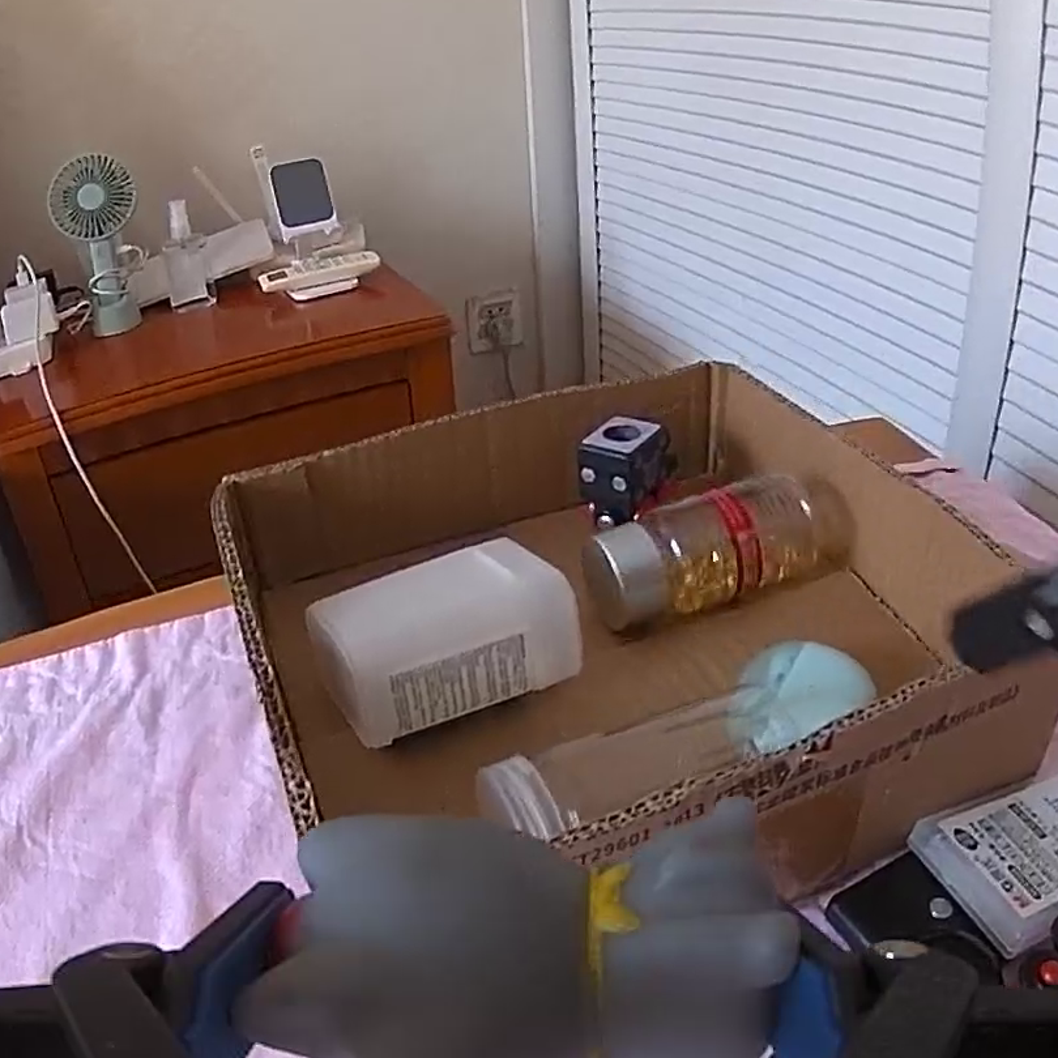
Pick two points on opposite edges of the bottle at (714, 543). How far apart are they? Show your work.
Actual size ≈ 4.3 cm
Opposite edges: (699, 495), (733, 600)
Size in pixels = √((733 − 699)² + (600 − 495)²) = 110 px
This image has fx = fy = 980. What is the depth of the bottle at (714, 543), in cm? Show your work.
Distance = focal length × actual size ÷ size in pixels = 980 × 4.3 ÷ 110 = 38.3 cm
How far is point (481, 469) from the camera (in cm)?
44.2
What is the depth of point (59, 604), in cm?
92.7
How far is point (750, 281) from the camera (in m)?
0.990
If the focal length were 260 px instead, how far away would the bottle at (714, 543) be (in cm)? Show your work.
Distance = focal length × actual size ÷ size in pixels = 260 × 4.3 ÷ 110 = 10.2 cm
